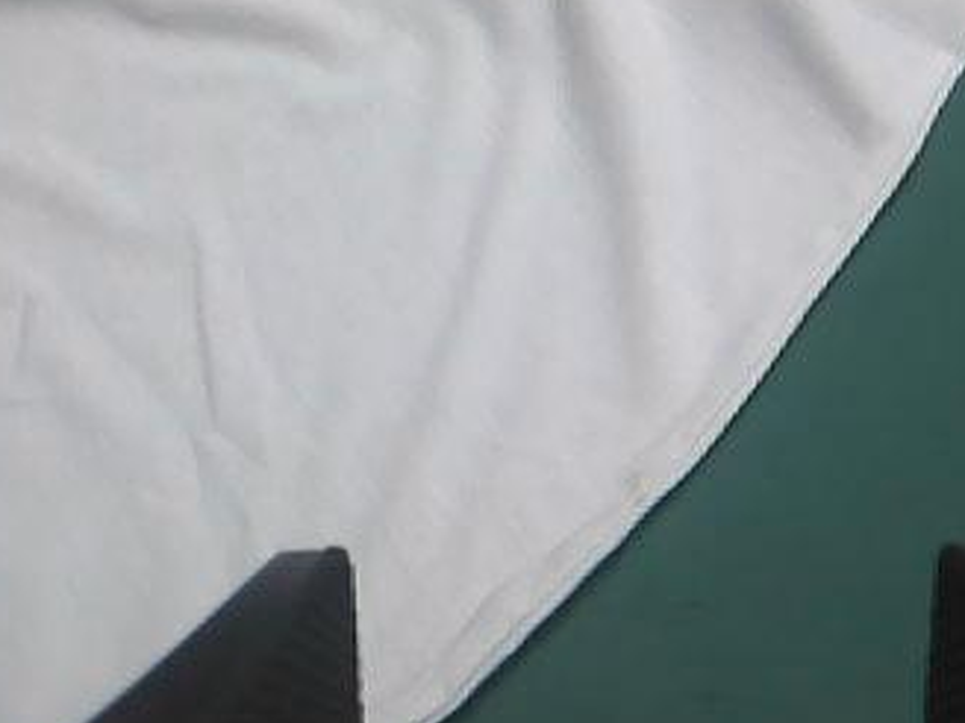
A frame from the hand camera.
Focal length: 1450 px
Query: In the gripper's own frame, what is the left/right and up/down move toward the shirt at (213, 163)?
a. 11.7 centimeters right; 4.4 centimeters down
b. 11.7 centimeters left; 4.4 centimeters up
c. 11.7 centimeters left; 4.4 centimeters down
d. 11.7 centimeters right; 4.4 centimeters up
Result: c. 11.7 centimeters left; 4.4 centimeters down
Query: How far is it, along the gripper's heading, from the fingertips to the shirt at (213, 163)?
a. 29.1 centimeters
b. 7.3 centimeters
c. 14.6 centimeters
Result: a. 29.1 centimeters
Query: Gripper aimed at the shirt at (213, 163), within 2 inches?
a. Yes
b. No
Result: b. No
